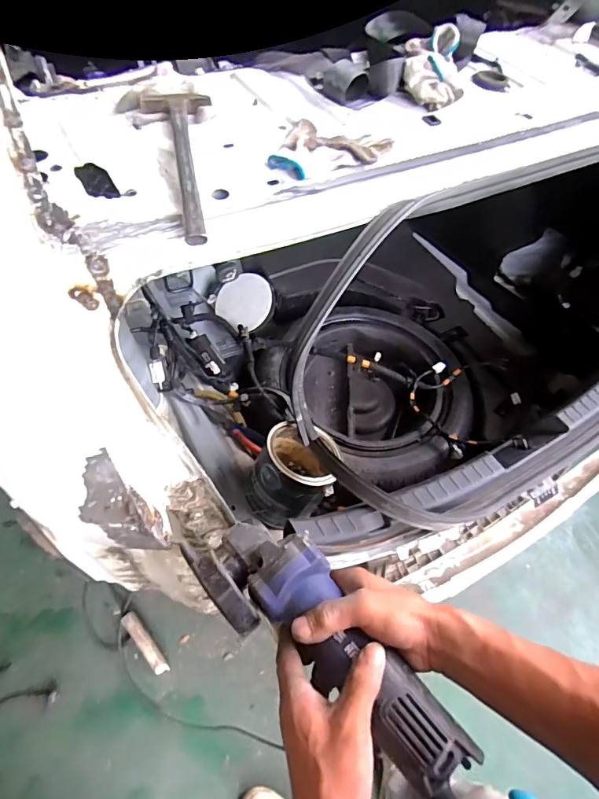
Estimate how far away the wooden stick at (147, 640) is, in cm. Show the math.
Endpoints: (125, 614), (165, 672)
Real size ≈ 18.7 cm
Size in the image = √((165 − 125)² + (672 − 614)²) = 70 px
Focal length ≈ 450 px
Distance = focal length × real size ÷ size in the image = 450 × 18.7 ÷ 70 = 120.2 cm
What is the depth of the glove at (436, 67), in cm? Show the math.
Endpoints: (435, 27), (435, 111)
Real size ≈ 14.5 cm
Size in the image = 111 − 27 = 84 px
Distance = focal length × real size ÷ size in the image = 450 × 14.5 ÷ 84 = 77.7 cm
